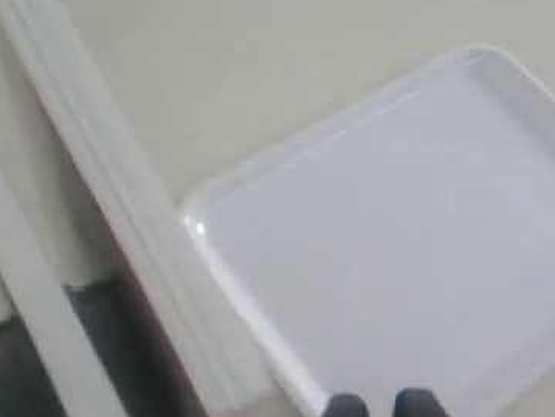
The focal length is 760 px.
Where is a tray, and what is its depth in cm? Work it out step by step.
Position in the image: (430, 237)
Edges: (355, 106), (532, 383)
Span in the image = √((532 - 355)² + (383 - 106)²) = 329 px
Real span ≈ 20.0 cm
Distance = focal length · real span / span in the image = 760 · 20.0 / 329 = 46.2 cm
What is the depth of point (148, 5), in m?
0.486
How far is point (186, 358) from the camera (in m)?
0.170
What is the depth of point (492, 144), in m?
0.480
